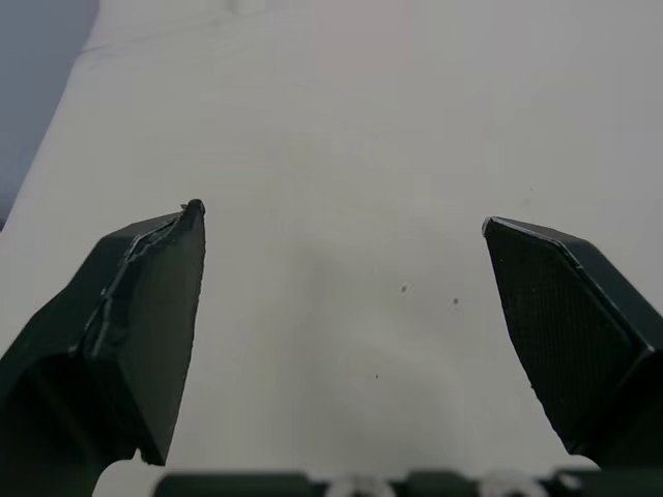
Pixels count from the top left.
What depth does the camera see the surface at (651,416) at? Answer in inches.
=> 2.2 inches, roughly.
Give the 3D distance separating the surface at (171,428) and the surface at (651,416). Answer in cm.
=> approx 7.6 centimeters
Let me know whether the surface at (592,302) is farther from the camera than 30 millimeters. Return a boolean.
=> True
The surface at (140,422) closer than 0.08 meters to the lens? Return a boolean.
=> True
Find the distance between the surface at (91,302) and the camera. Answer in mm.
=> That's 58 millimeters.
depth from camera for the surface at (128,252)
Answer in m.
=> Estimated at 0.066 meters.
